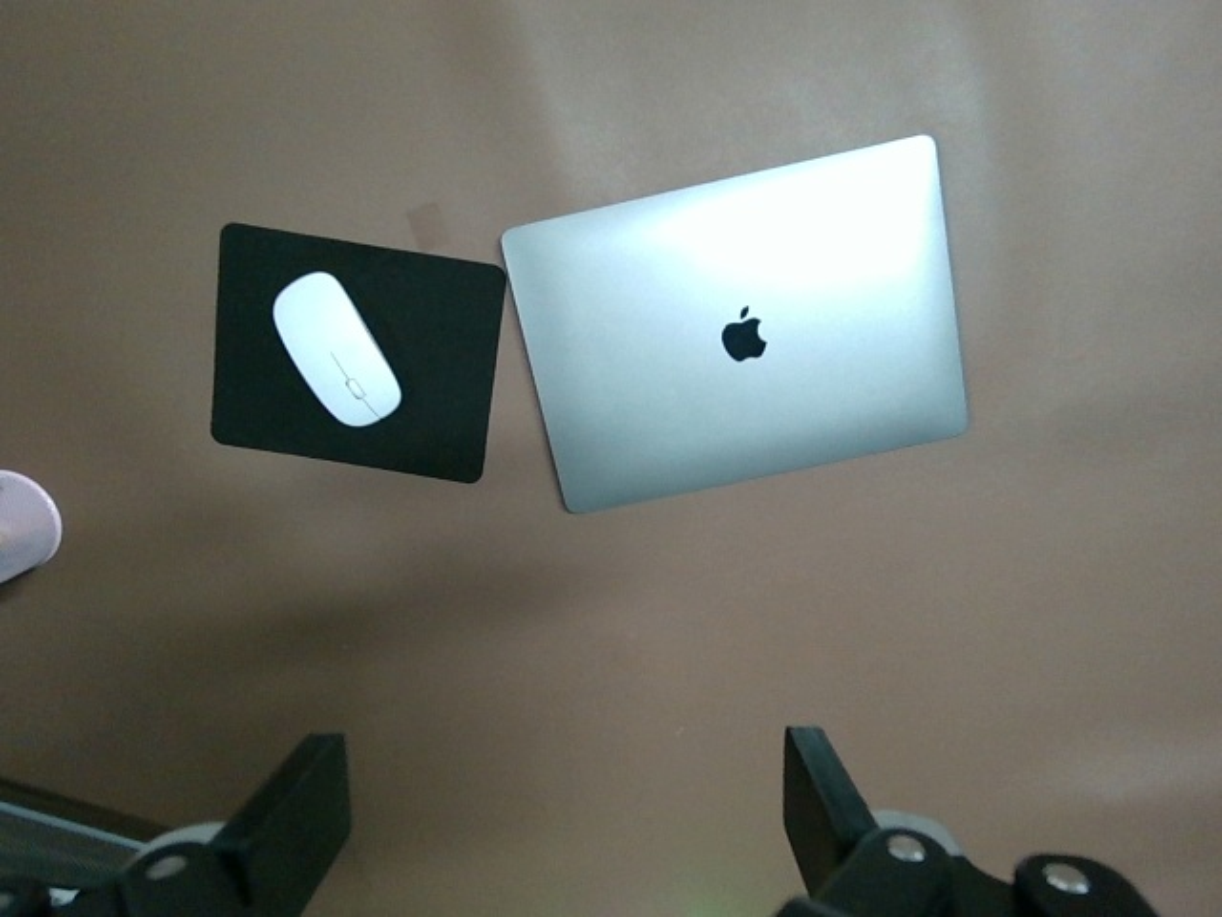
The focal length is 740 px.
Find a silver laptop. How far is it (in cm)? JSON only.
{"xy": [736, 329], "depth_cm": 52.5}
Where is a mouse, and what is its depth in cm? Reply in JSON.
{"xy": [333, 348], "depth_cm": 51.7}
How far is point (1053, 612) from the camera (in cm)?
57.8
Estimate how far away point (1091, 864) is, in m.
0.096
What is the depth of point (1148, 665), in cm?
58.7
